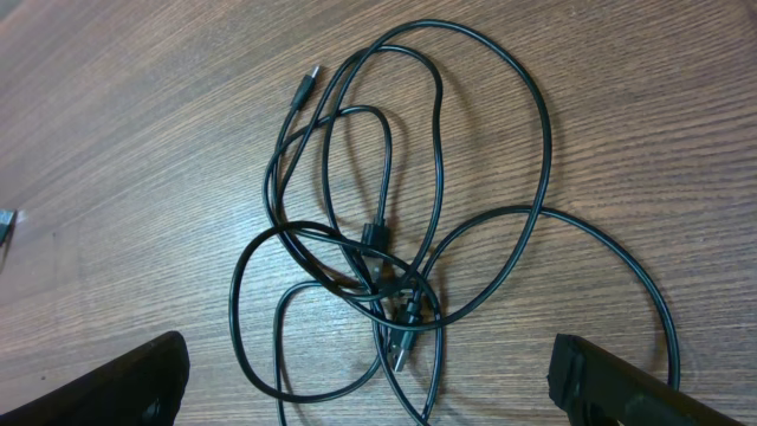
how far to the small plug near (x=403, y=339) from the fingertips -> around 9.3 centimeters
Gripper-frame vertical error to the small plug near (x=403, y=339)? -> down: 6.0 centimeters
